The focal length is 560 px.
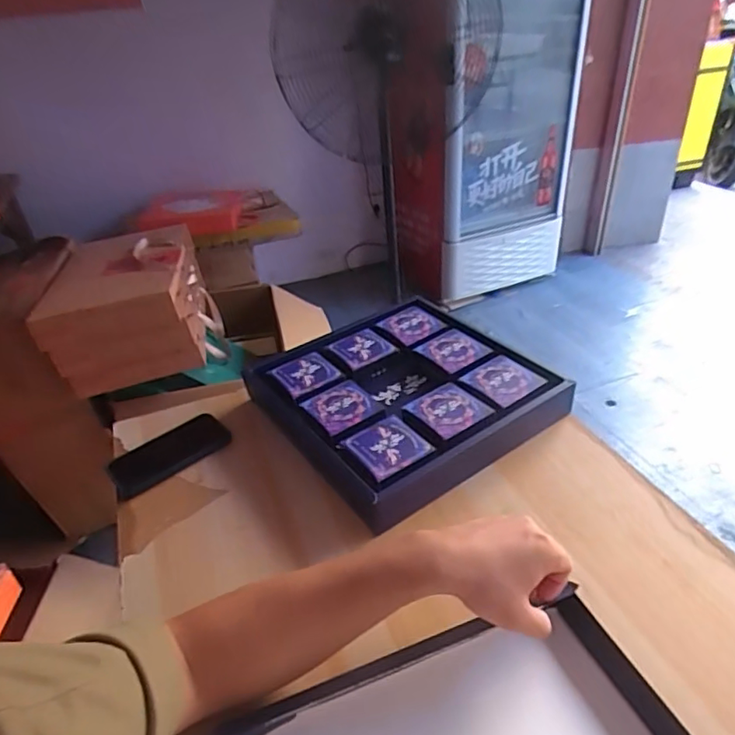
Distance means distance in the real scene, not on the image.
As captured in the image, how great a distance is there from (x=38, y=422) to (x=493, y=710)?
1287 millimetres

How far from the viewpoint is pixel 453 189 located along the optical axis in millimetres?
2381

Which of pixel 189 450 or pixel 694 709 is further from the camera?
pixel 189 450

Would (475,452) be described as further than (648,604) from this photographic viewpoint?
Yes

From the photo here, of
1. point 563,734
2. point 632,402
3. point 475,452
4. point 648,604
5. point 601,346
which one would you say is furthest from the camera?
point 601,346

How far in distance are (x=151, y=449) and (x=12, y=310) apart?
0.755m

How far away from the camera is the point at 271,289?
1.862 meters

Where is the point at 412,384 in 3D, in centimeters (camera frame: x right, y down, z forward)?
(6.8, 2.5, 84.3)

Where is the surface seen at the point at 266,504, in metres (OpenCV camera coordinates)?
(-0.127, 0.173, 0.700)

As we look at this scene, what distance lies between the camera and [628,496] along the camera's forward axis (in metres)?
0.658

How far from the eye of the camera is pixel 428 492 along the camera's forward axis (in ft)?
2.173

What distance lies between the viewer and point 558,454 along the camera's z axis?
729 mm

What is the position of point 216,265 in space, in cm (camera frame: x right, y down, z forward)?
(-61.0, -41.2, 224.3)

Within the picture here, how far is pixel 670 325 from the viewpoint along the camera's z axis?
2.588 metres

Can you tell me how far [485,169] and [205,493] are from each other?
2198 mm

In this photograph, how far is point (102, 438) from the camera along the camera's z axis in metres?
1.407

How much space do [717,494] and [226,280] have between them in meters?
1.917

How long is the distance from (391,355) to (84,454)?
3.257ft

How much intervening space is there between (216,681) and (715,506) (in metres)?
1.693

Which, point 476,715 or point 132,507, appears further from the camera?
point 132,507

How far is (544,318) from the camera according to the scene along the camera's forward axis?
2.623m

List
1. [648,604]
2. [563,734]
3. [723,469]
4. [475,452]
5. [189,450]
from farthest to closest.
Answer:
[723,469]
[189,450]
[475,452]
[648,604]
[563,734]

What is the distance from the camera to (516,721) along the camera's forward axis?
1.502ft
